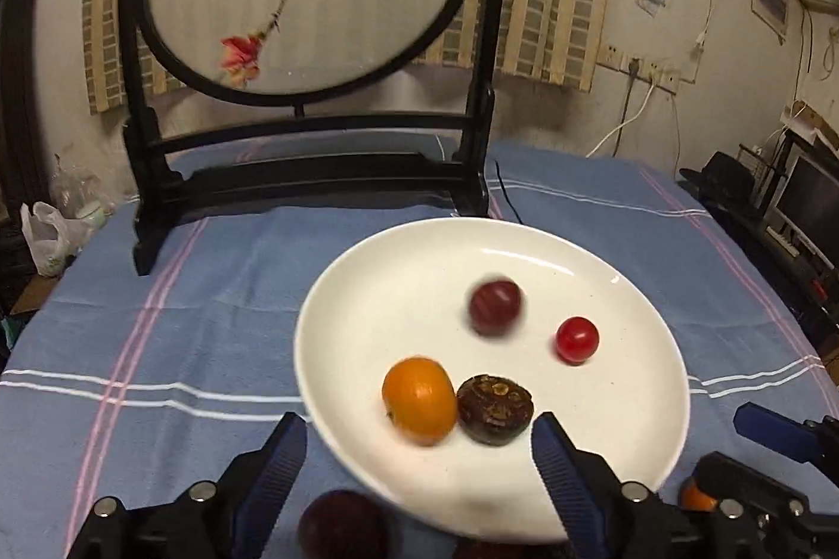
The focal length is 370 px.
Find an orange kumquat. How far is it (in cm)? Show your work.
Position in the image: (418, 400)
Endpoints: (401, 360), (439, 441)
Apparent size = sqrt((439 - 401)**2 + (441 - 360)**2) = 89 px
True size ~ 4.4 cm
Distance from the camera = focal length * true size / apparent size = 370 * 4.4 / 89 = 18.3 cm
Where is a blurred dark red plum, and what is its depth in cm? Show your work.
Position in the image: (495, 307)
Endpoints: (495, 278), (495, 338)
Apparent size = 338 - 278 = 60 px
True size ~ 4.0 cm
Distance from the camera = focal length * true size / apparent size = 370 * 4.0 / 60 = 24.7 cm
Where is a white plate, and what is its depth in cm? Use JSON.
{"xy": [542, 266], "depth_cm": 29.7}
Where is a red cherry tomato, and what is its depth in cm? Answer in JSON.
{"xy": [576, 340], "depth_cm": 22.4}
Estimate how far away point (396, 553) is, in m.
0.155
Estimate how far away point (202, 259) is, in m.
0.295
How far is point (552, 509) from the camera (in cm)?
16.2
